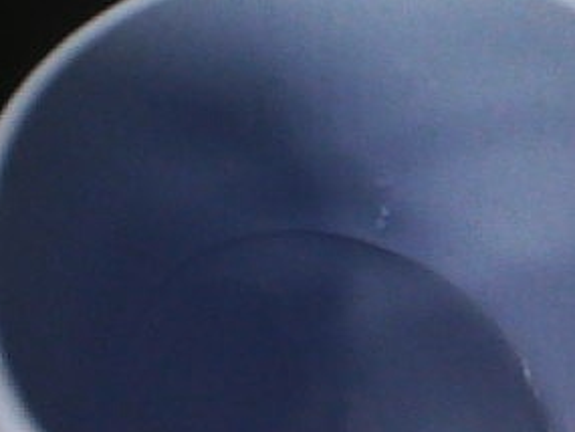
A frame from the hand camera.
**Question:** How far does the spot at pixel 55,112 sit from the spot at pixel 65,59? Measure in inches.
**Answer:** 0.3

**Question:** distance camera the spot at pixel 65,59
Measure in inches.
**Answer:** 4.8

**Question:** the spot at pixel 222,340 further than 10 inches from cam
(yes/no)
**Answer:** no

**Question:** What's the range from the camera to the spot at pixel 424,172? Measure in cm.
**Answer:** 15.9

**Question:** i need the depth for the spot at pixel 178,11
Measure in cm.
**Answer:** 13.4

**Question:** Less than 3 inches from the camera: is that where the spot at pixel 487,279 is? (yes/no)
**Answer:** no

